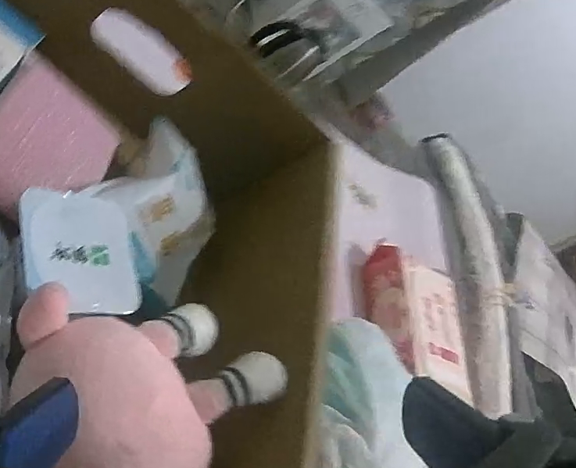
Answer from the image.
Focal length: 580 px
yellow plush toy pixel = Not in the image
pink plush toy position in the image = column 119, row 421
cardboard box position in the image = column 315, row 280
